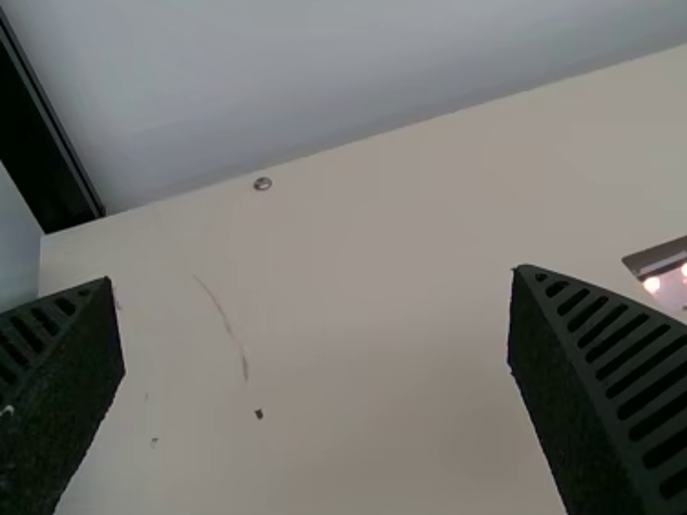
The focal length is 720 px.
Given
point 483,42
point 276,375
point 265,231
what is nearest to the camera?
point 276,375

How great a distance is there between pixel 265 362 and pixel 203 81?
23.3 cm

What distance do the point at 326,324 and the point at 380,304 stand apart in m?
0.04

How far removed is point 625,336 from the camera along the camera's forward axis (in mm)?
103

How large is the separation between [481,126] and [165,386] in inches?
11.59

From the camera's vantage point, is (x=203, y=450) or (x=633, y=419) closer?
(x=633, y=419)

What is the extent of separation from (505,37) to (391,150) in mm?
140

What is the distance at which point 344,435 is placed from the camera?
36.9 centimetres

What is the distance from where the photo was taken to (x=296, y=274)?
1.501ft

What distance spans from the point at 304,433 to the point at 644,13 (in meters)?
0.45

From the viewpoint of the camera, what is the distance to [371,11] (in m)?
0.53

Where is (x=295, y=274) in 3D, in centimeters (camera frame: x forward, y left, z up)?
(45.8, 3.1, -1.1)

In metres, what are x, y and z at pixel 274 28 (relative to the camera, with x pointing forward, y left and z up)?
(0.522, 0.049, 0.166)

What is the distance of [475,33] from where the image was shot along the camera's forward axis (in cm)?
56.2

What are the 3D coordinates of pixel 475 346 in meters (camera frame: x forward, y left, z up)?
(0.395, -0.074, -0.050)

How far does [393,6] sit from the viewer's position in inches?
20.98

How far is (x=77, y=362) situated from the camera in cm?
11.4

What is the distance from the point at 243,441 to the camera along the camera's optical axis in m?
0.38

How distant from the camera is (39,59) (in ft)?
1.62

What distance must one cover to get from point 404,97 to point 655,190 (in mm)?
215

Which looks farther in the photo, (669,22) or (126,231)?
(669,22)

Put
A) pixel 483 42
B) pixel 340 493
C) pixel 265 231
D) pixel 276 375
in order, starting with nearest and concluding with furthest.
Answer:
1. pixel 340 493
2. pixel 276 375
3. pixel 265 231
4. pixel 483 42

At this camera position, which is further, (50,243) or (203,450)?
(50,243)
